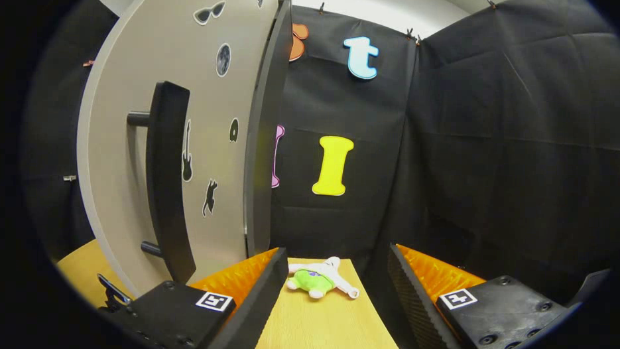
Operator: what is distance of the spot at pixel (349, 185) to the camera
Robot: 102.1 cm
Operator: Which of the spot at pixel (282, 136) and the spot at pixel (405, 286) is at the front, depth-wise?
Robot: the spot at pixel (405, 286)
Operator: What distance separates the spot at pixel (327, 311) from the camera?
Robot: 53.1 cm
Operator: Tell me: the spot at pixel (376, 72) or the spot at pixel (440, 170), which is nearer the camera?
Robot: the spot at pixel (440, 170)
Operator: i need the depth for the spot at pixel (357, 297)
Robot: 60.2 cm
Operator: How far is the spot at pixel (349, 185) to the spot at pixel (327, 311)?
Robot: 66.4 cm
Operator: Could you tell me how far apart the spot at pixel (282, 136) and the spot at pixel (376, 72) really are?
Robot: 59.7 cm
